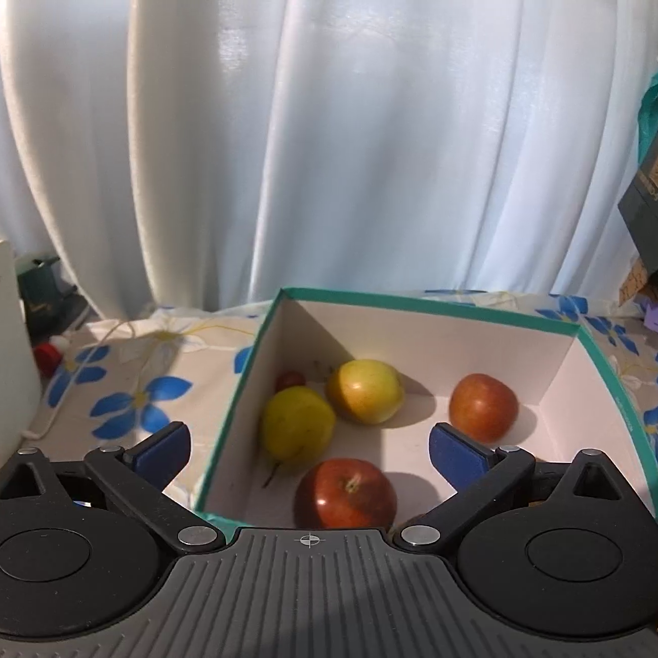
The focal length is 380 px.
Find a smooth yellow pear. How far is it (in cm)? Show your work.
Location: (364, 389)
Edge pixels: (334, 372), (400, 407)
Apparent span = √((400 - 334)² + (407 - 372)²) = 75 px
Actual span ≈ 6.3 cm
Distance from the camera = focal length · actual span / apparent span = 380 · 6.3 / 75 = 31.9 cm
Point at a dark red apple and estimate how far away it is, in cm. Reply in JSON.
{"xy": [342, 492], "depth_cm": 22.2}
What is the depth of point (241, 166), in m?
0.393
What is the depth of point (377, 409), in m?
0.304
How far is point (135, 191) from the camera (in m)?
0.351
